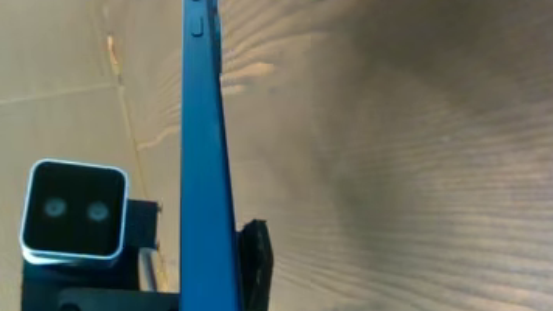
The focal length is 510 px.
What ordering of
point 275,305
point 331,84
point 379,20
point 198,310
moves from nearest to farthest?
point 198,310
point 379,20
point 331,84
point 275,305

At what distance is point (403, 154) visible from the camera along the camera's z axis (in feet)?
0.969

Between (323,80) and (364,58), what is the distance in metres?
0.044

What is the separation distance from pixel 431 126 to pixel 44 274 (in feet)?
0.657

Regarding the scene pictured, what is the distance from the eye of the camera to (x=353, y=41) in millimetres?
311

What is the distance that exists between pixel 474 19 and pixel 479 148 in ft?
0.192

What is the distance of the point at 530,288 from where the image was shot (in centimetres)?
24.2

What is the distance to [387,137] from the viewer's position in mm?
303

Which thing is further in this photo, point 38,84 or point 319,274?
point 38,84

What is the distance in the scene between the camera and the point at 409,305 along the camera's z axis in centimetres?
31.6

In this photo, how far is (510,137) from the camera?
0.236m

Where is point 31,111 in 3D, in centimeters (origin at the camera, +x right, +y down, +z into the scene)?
(-38.9, -7.1, 75.9)

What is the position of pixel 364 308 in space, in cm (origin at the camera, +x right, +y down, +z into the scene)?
(5.9, 10.6, 35.7)

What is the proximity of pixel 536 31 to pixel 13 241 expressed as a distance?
747 millimetres

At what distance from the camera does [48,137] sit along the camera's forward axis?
2.521ft

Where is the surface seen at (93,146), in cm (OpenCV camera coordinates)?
(-30.1, -1.4, 80.1)

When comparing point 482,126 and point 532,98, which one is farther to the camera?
point 482,126

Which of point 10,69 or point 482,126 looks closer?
point 482,126

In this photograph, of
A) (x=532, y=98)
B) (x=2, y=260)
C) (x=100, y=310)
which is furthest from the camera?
(x=2, y=260)

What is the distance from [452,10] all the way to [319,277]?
22.8 cm

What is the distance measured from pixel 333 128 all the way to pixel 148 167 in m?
0.499

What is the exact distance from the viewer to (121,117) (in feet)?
2.708

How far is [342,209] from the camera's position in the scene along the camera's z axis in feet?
1.171
